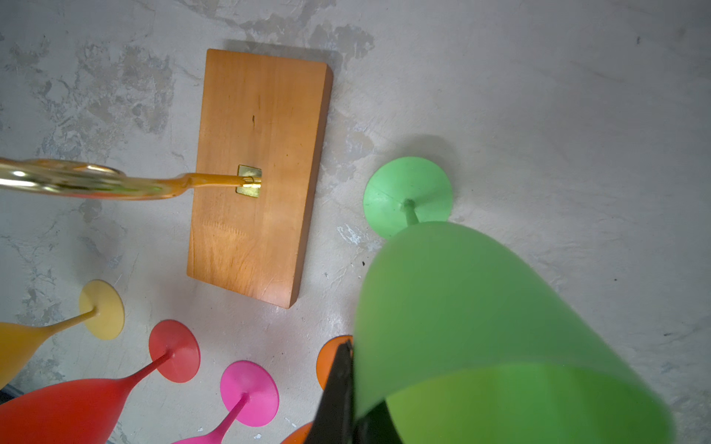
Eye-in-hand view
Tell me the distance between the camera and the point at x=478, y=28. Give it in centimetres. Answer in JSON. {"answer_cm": 20.2}
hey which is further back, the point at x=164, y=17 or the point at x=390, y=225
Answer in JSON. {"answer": "point at x=164, y=17"}
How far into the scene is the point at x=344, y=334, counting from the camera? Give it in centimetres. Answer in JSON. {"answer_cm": 25.5}
